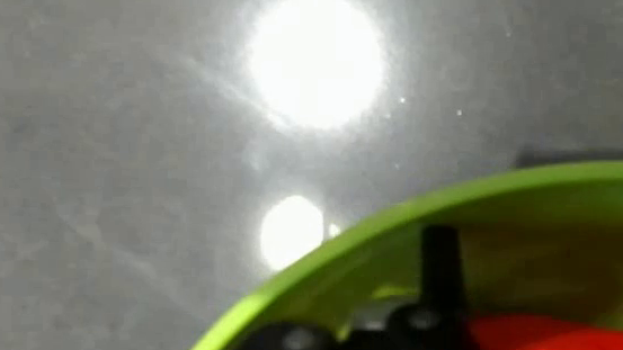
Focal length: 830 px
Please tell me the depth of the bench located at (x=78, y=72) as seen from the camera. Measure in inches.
Approx. 9.2in.
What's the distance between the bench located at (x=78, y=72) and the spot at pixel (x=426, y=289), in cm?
Approx. 13.4cm.
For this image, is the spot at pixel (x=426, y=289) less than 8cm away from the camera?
Nope.
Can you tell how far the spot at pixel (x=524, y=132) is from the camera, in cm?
Approx. 20.9cm.
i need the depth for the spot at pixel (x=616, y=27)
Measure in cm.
Approx. 20.3cm.
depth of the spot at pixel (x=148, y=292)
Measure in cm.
Approx. 23.1cm.
